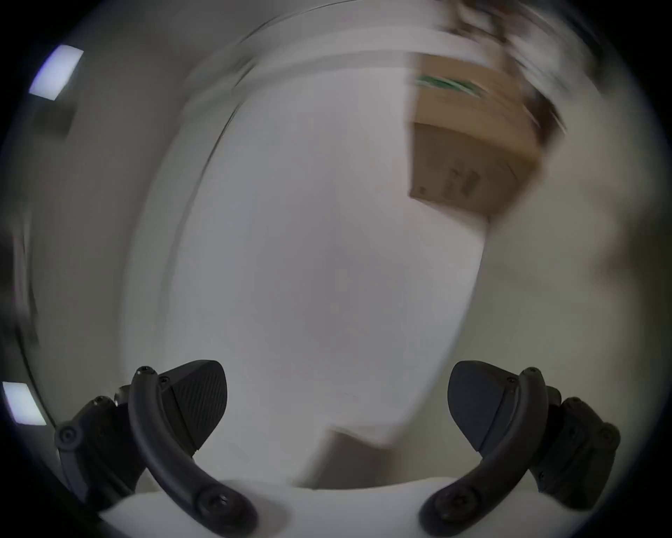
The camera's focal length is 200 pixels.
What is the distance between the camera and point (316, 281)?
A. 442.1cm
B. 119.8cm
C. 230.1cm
B
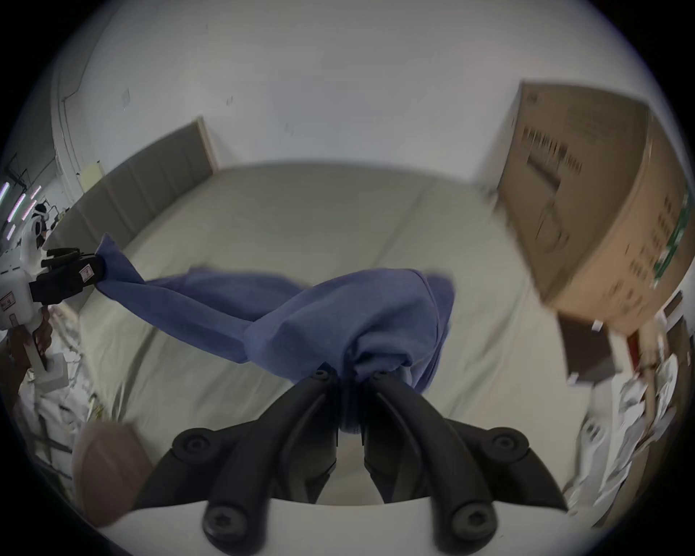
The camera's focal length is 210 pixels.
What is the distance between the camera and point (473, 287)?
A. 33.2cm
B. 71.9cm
A
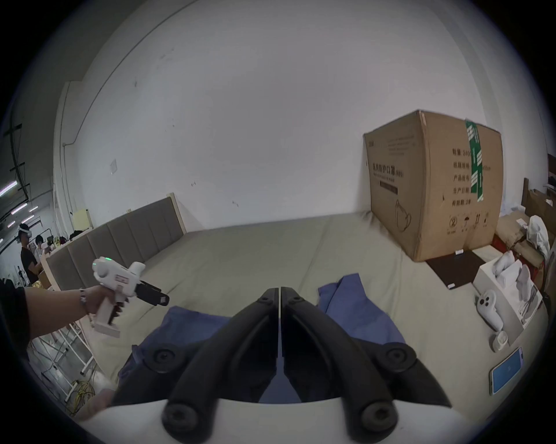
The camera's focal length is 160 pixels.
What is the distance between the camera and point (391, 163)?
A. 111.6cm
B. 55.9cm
B
